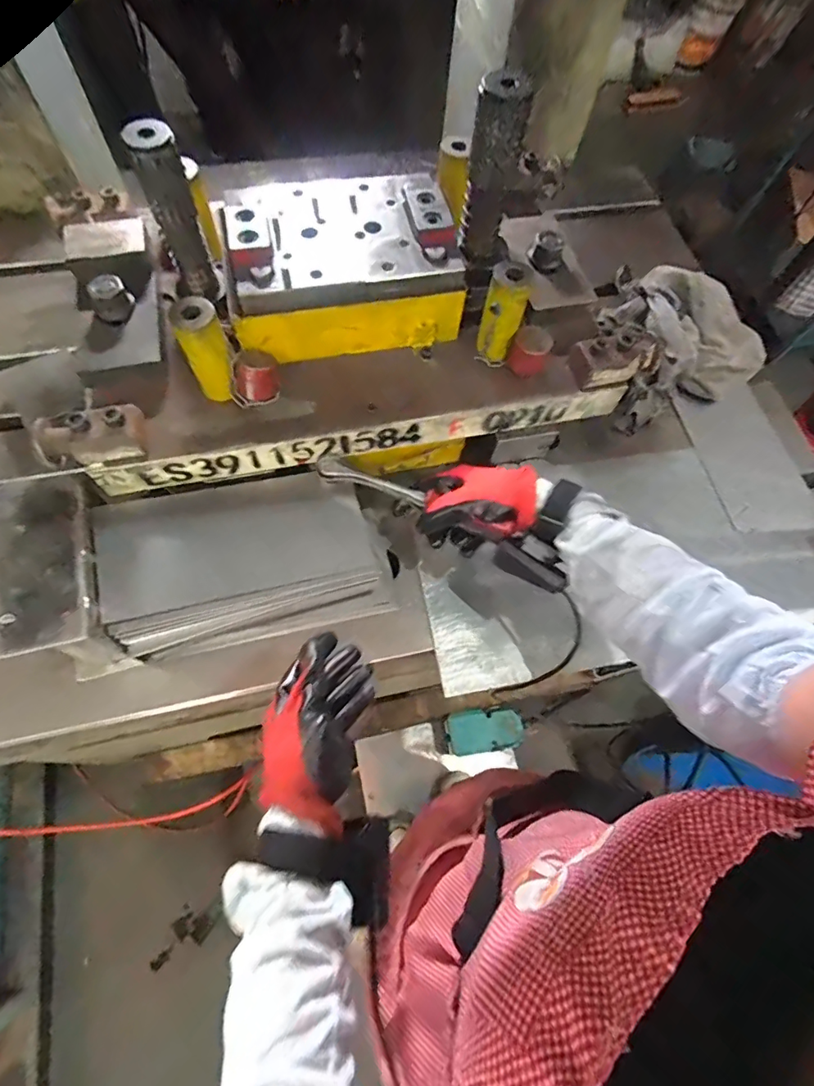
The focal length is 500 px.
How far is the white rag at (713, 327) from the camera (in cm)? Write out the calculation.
Opposite edges: (655, 267), (733, 387)
Physical size ≈ 20.4 cm
Size in pixels = √((733 - 655)² + (387 - 267)²) = 143 px
Depth = focal length × physical size / size in pixels = 500 × 20.4 / 143 = 71.3 cm
